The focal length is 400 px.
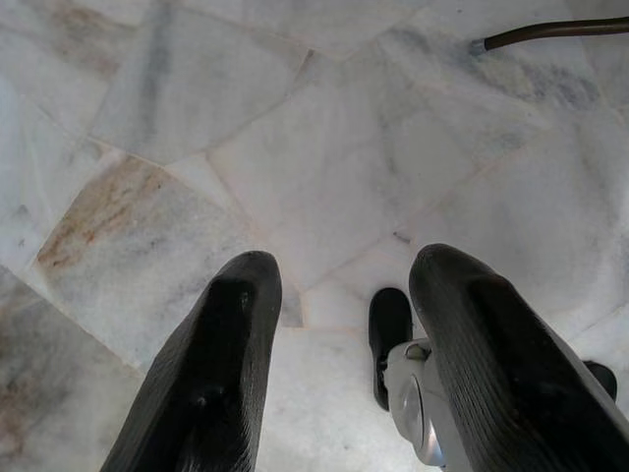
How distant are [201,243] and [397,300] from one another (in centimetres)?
36.0

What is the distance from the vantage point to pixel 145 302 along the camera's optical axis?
720 millimetres

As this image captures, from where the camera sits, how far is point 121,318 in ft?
2.366

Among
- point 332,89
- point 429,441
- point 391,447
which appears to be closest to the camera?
point 429,441

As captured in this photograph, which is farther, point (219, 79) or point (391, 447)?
point (219, 79)

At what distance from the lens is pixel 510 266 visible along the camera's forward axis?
678 mm

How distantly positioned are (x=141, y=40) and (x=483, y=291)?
91.8 cm

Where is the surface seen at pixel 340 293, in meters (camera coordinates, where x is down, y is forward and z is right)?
(0.098, 0.690, 0.038)

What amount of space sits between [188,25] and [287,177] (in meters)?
0.379

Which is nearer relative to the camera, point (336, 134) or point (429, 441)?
point (429, 441)

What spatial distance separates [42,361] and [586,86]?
1101 millimetres

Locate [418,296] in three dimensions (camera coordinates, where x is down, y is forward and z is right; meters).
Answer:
(0.014, 0.096, 0.024)

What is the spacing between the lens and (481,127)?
28.01 inches

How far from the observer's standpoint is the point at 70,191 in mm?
762

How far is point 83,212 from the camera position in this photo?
75.3 centimetres

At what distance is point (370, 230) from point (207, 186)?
30.8 centimetres

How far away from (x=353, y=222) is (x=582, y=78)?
48.7 centimetres

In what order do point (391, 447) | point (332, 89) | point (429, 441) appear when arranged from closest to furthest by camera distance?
point (429, 441) < point (391, 447) < point (332, 89)

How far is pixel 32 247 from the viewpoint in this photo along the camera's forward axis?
0.754 m

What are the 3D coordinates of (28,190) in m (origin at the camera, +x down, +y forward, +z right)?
(-0.090, 0.772, -0.564)

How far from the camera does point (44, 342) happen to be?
28.71 inches

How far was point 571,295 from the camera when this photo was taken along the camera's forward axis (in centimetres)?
66.6

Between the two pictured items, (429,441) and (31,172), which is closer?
(429,441)
